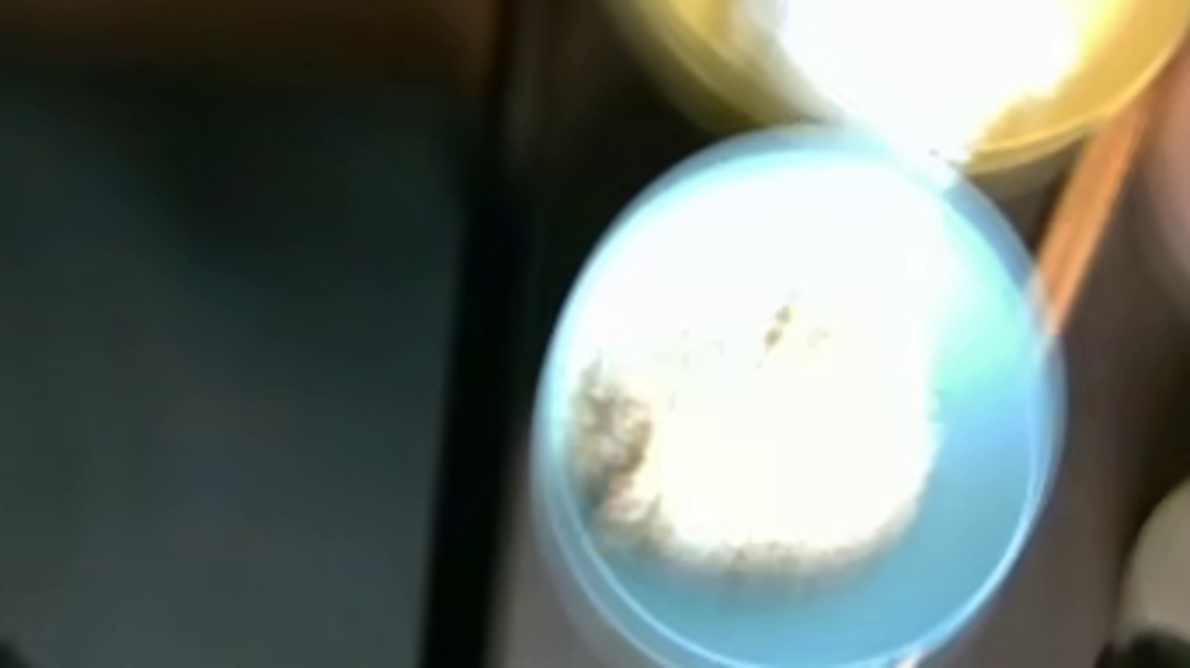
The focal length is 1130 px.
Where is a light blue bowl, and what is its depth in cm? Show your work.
Pixel: (774, 641)
Endpoints: (561, 322), (1036, 512)
Span in pixels = √((1036 − 561)² + (512 − 322)²) = 512 px
Real span ≈ 12.3 cm
Depth = focal length × real span ÷ span in pixels = 1130 × 12.3 ÷ 512 = 27.1 cm
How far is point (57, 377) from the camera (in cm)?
25.7
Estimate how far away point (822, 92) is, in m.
0.280
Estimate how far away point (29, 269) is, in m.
0.256
